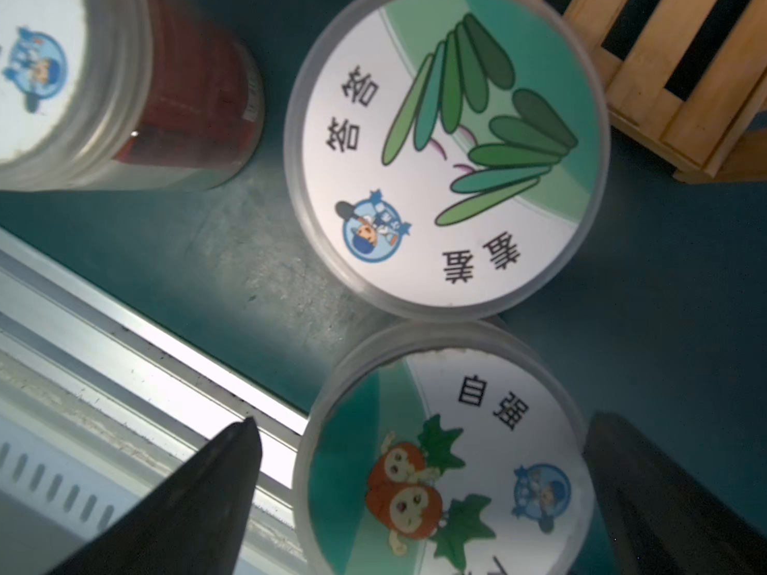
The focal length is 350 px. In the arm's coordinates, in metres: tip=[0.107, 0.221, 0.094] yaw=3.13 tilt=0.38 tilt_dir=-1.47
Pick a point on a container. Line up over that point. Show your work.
Container: pixel (454, 470)
Spot straight below the gripper: (416, 444)
Error right in the image ≈ 0.010 m
Error up in the image ≈ -0.004 m
Image right, in the arm's axes = (cos(yaw), sin(yaw)) = (cos(3.13), sin(3.13)) = (-1.000, 0.012)
Image up, in the arm's axes = (-sin(yaw), cos(yaw)) = (-0.012, -1.000)
Move = error right * image right + error up * image up = 0.010 * (-1.000, 0.012) + (-0.004) * (-0.012, -1.000) = (-0.010, 0.004) m
Goal = tip + move = (0.107, 0.221) + (-0.010, 0.004) = (0.097, 0.225) m
Length of the move = sqrt((-0.010)^2 + 0.004^2) = 0.011 m
Lined up to begin with (within 0.02 m)? 0.011 < 0.02, so yes
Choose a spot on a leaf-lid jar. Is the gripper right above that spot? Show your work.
Leaf-lid jar: pixel (446, 142)
Spot straight below the gripper: (416, 444)
Error right in the image ≈ 0.007 m
Error up in the image ≈ 0.076 m
Image right, in the arm's axes = (cos(yaw), sin(yaw)) = (cos(3.13), sin(3.13)) = (-1.000, 0.012)
Image up, in the arm's axes = (-sin(yaw), cos(yaw)) = (-0.012, -1.000)
Move = error right * image right + error up * image up = 0.007 * (-1.000, 0.012) + 0.076 * (-0.012, -1.000) = (-0.008, -0.076) m
Goal = tip + move = (0.107, 0.221) + (-0.008, -0.076) = (0.099, 0.145) m
Length of the move = sqrt((-0.008)^2 + (-0.076)^2) = 0.076 m
Lined up (within 0.02 m)? 0.076 >= 0.02, so no
